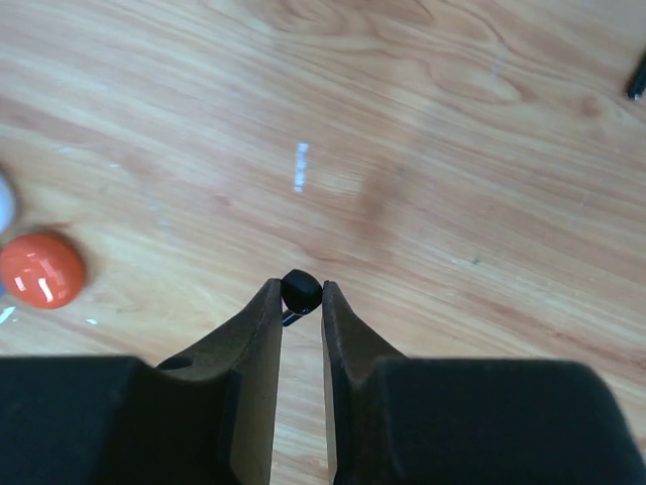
[request] Judge whether the spot at pixel 95,269 lies more than 16 cm away from the camera.
A) No
B) Yes
[reply] B
[request] Let me check the distance from the spot at pixel 107,280 to the spot at pixel 48,411.
A) 48.7 cm
B) 24.9 cm
[reply] B
[request] Say the depth of the spot at pixel 279,165.
A) 12.8 cm
B) 20.4 cm
C) 32.5 cm
[reply] B
[request] Which has more distance from the camera: the spot at pixel 200,267 or the spot at pixel 48,411?
A) the spot at pixel 200,267
B) the spot at pixel 48,411
[reply] A
[request] Tell me the distance from the viewpoint to the spot at pixel 107,280.
A) 16.2 cm
B) 25.2 cm
[reply] B
